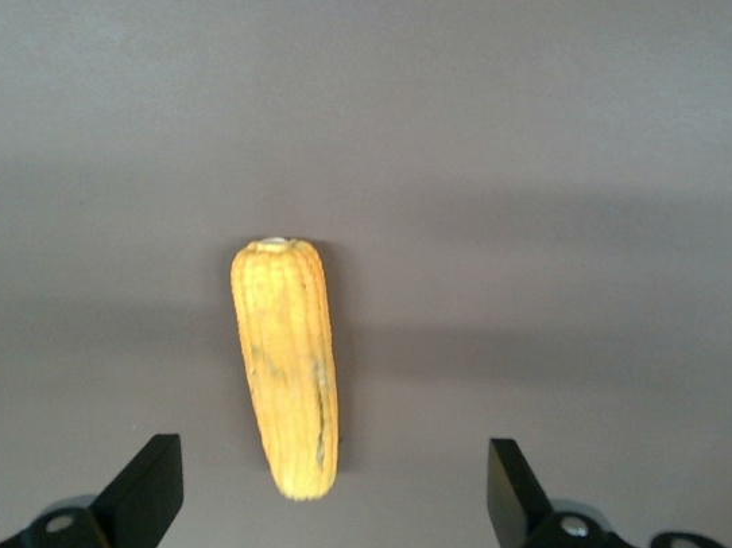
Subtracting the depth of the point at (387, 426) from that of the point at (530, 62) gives -6 centimetres.
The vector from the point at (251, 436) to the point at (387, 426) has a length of 9 centimetres.
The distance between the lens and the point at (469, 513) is 35 centimetres.
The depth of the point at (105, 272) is 31 centimetres.
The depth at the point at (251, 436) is 34 centimetres.
